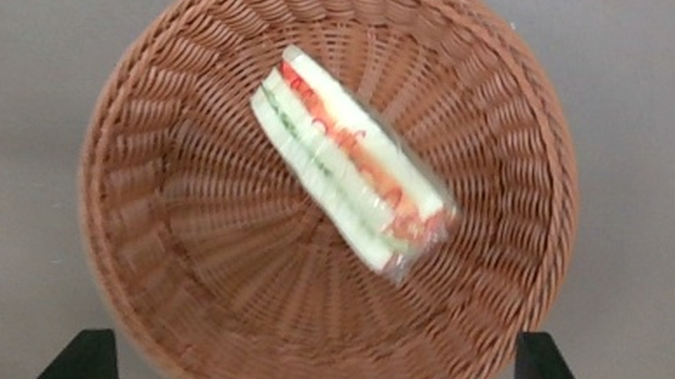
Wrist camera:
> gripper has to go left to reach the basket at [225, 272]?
Yes.
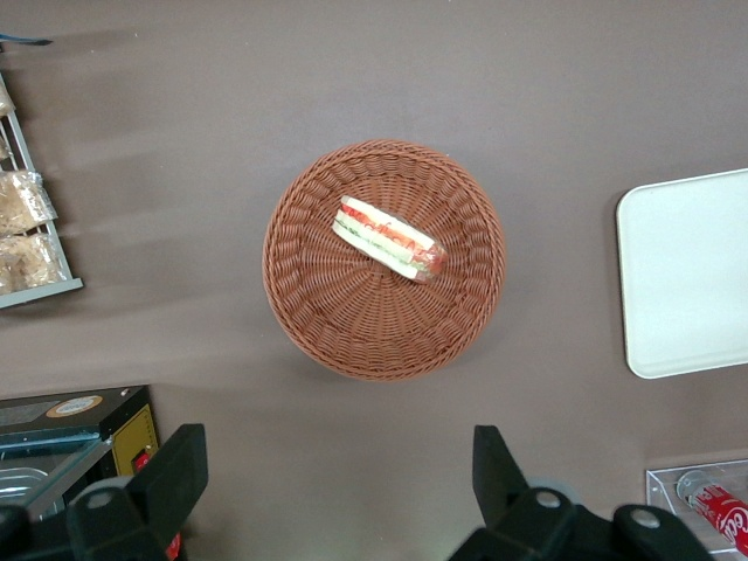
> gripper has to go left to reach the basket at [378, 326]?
No.
